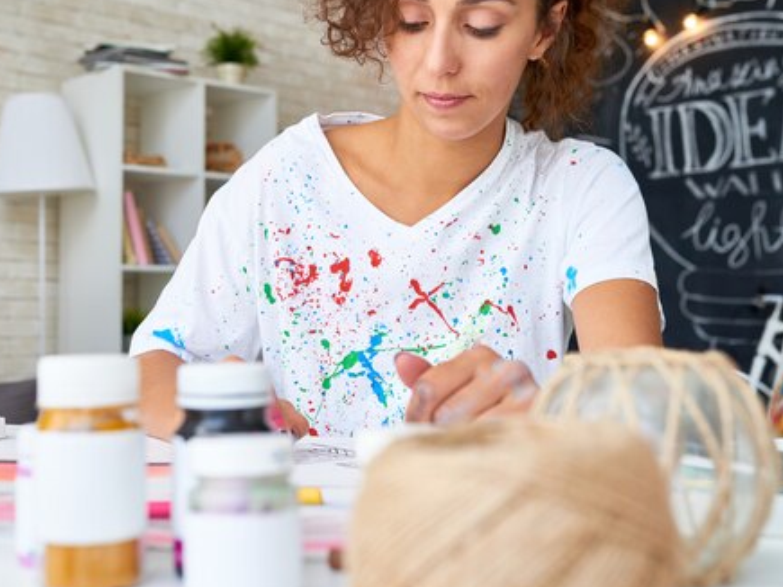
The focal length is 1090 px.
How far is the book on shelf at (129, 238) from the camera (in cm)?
397.3
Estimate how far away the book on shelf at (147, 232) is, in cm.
406.8
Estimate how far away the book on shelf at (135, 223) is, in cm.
398.6
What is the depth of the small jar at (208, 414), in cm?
54.8
